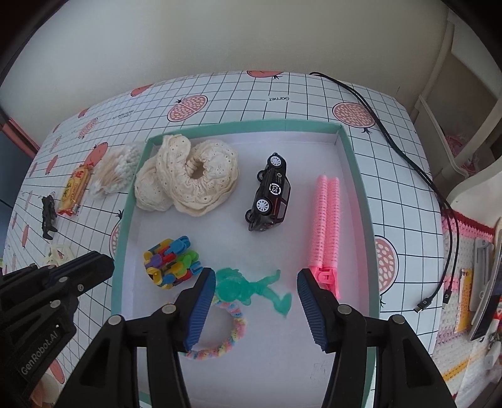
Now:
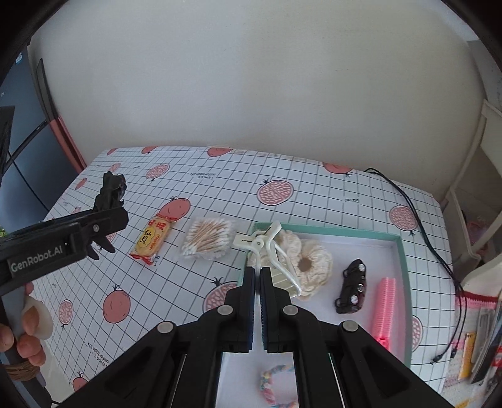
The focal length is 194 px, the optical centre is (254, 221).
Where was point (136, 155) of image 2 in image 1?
[74, 122]
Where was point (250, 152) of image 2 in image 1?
[170, 80]
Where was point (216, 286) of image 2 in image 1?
[120, 218]
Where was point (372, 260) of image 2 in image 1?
[305, 158]
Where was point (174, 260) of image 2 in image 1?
[90, 203]
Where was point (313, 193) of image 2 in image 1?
[230, 98]
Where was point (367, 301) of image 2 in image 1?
[298, 213]
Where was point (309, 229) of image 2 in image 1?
[209, 130]
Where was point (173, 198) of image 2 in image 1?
[95, 146]
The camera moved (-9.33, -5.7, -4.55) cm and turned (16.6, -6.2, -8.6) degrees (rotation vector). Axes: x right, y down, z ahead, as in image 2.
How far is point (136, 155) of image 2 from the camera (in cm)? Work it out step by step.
Match in image 1: (74, 122)
Lens distortion: too large to triangulate
Depth ~ 54.3 cm
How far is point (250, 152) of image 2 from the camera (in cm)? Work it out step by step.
Match in image 1: (170, 80)
Lens distortion: too large to triangulate
Depth ~ 44.2 cm
